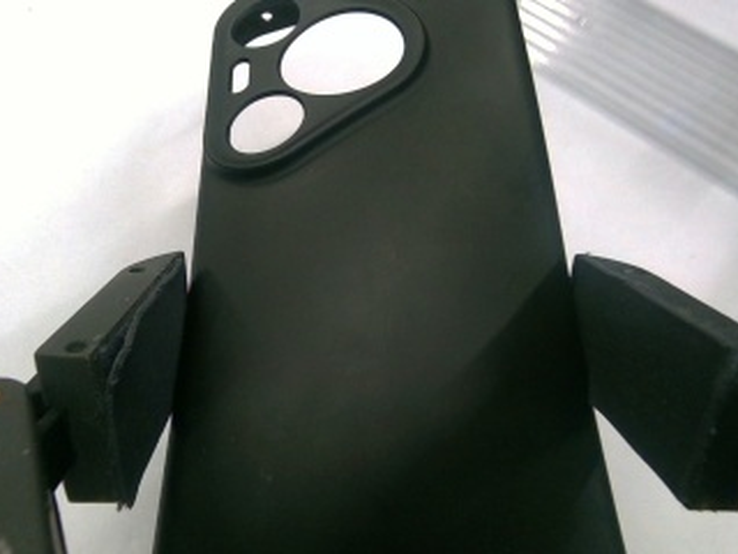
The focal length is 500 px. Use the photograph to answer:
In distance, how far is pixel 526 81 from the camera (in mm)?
104

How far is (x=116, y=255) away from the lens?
0.491 feet

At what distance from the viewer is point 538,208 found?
0.305ft

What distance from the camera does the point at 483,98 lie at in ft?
0.335

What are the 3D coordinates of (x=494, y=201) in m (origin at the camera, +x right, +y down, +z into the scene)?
(0.022, -0.014, 0.093)

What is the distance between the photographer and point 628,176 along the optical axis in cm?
20.7

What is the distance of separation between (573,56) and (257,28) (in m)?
0.171

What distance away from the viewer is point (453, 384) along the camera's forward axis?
0.265ft

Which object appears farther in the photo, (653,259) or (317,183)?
(653,259)

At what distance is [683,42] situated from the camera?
0.255 m

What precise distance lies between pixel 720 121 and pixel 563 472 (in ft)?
0.722

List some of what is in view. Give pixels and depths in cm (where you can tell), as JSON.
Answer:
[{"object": "clear stand", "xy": [688, 105]}, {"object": "case", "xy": [379, 231], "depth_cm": 9.0}]

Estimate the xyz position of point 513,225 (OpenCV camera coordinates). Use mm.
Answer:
(25, -9, 91)

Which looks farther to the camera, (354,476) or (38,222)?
(38,222)

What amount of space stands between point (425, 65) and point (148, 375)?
0.081 meters

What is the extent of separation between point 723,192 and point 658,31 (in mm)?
97

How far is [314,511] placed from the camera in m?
0.073

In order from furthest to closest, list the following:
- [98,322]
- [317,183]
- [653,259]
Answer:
[653,259]
[317,183]
[98,322]
